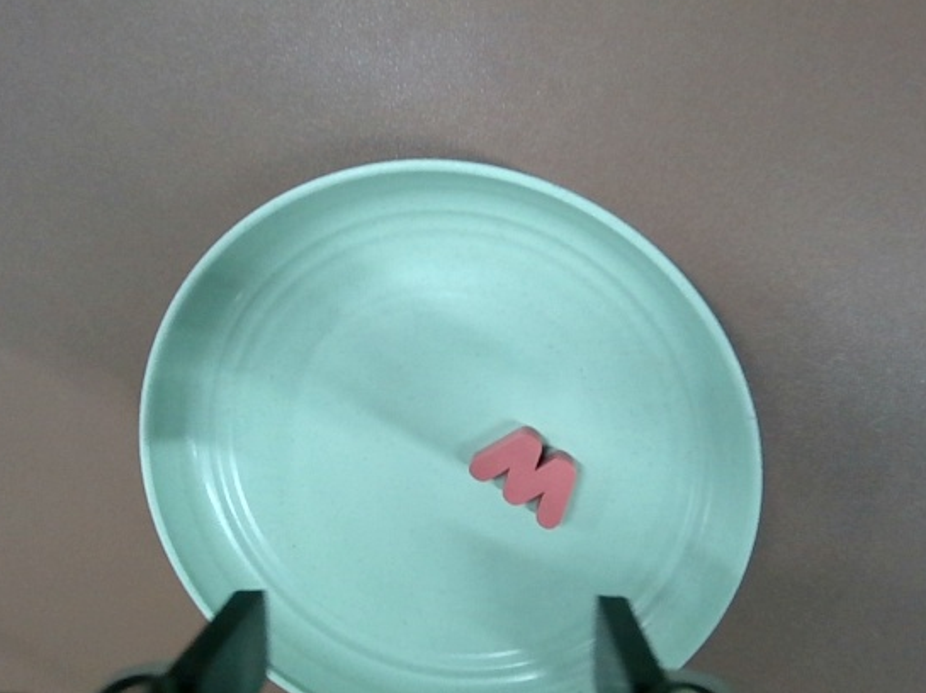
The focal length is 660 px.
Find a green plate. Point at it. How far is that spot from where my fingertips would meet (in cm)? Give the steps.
Where the fingertips would meet: at (431, 636), depth: about 16.4 cm
Green plate: at (264, 364), depth: about 22.7 cm
Forward = object depth - fingertip depth = 22.7 - 16.4 = 6.3 cm
Right of the fingertips: about -6.2 cm
Down from the fingertips: about -7.0 cm
Straight-line distance = sqrt(forward^2 + right^2 + down^2) = sqrt(6.3^2 + (-6.2)^2 + (-7.0)^2) = 11.3 cm
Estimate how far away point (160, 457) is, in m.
0.224
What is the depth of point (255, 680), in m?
0.147
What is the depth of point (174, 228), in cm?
22.8
